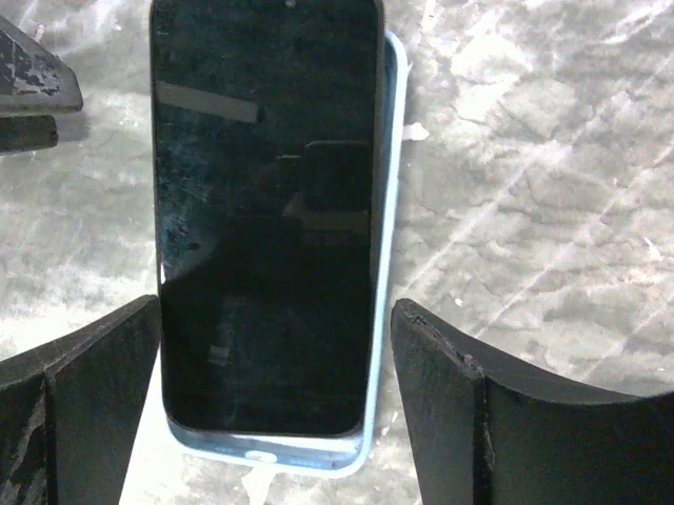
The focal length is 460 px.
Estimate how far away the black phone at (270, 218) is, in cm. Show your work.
Real size ≈ 7.2 cm
Endpoints: (155, 218), (374, 218)
Size in the image = 374 - 155 = 219 px
Distance from the camera = focal length * real size / size in the image = 460 * 7.2 / 219 = 15.1 cm
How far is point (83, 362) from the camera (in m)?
0.09
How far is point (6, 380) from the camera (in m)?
0.08
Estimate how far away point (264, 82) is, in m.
0.14
